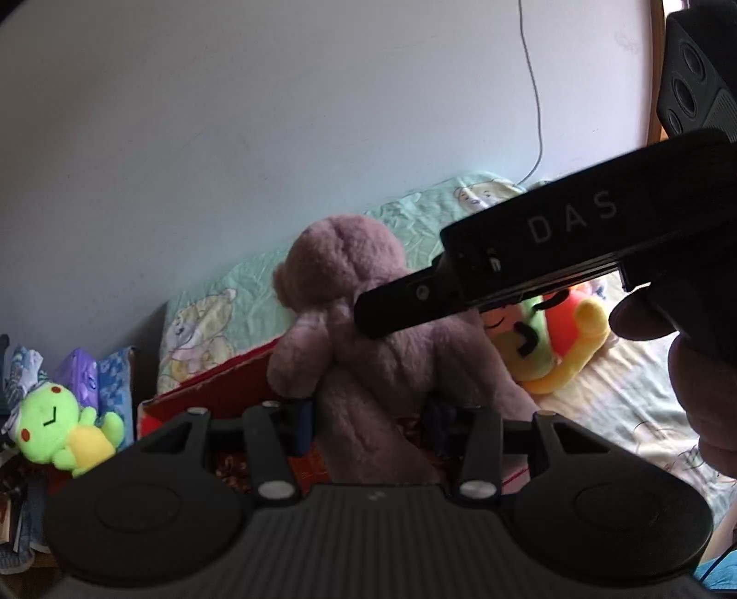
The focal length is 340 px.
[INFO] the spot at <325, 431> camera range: 11.5 cm
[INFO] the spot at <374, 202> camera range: 72.9 cm
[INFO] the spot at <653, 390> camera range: 33.3 cm
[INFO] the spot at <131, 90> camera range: 37.8 cm
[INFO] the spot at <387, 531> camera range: 5.0 cm
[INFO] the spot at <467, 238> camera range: 8.1 cm
